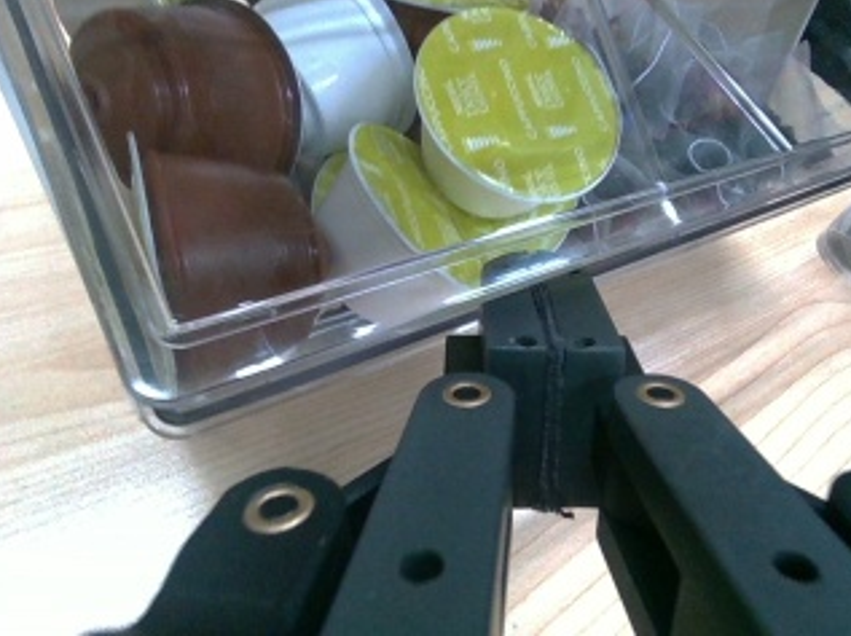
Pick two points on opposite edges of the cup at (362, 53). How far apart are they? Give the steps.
Actual span ~ 2.8 cm
Edges: (298, 75), (405, 39)
Apparent span = sqrt((405 - 298)**2 + (75 - 39)**2) = 113 px
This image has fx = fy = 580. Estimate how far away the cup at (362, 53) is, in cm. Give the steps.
Depth = focal length * actual span / apparent span = 580 * 2.8 / 113 = 14.4 cm
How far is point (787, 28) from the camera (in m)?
0.230
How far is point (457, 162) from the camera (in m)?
0.129
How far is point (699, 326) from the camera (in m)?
0.247
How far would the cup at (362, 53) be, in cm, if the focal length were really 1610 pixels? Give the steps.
Depth = focal length * actual span / apparent span = 1610 * 2.8 / 113 = 39.9 cm
